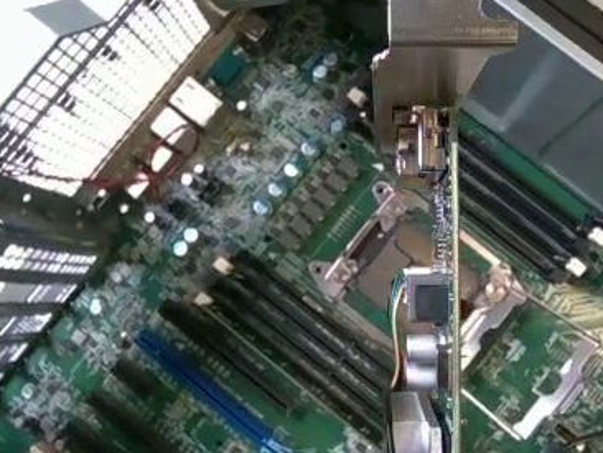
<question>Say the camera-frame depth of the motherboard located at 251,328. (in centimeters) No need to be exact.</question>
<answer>The depth is 35 centimetres.</answer>
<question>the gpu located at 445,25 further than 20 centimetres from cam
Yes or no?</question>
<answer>No.</answer>
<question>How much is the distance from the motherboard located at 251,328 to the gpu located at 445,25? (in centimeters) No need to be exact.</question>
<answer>It comes to 26 centimetres.</answer>
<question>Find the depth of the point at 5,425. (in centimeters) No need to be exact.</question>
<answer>Roughly 37 centimetres.</answer>
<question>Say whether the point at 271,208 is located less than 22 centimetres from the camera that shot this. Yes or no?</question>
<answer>No.</answer>
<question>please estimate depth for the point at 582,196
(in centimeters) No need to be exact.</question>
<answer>Close to 34 centimetres.</answer>
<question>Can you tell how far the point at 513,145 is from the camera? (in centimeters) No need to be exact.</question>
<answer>Close to 35 centimetres.</answer>
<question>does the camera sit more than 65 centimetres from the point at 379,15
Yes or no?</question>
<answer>No.</answer>
